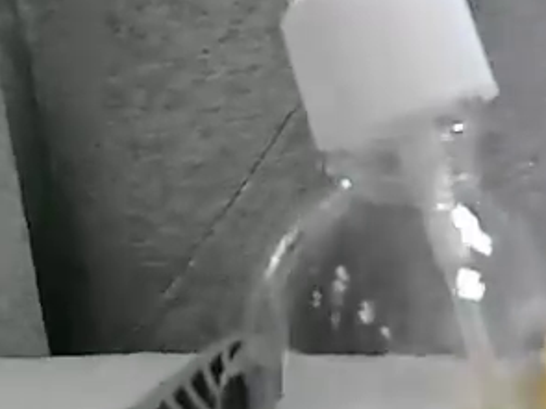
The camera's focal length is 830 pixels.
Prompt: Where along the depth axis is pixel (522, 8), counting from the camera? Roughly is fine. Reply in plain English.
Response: Relative to the camera, pixel (522, 8) sits at a depth of 0.26 meters.

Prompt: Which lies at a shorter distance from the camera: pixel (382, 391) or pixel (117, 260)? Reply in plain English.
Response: Comparing pixel (382, 391) with pixel (117, 260), the nearer to the camera is pixel (382, 391).

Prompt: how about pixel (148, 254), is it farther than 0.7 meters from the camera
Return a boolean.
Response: False

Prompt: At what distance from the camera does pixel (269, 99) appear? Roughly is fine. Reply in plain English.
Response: The depth at pixel (269, 99) is 0.29 meters.

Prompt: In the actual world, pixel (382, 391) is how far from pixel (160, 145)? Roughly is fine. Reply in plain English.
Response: A straight line from pixel (382, 391) to pixel (160, 145) would be 0.21 meters long.

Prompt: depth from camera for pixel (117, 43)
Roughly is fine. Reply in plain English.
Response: Pixel (117, 43) appears at a camera distance of 0.29 meters.

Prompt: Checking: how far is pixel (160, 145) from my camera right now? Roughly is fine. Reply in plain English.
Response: Along the camera's viewing axis, pixel (160, 145) is 0.30 meters out.

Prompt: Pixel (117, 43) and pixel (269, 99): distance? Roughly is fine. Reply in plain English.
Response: distance from pixel (117, 43) to pixel (269, 99) is roughly 0.05 meters

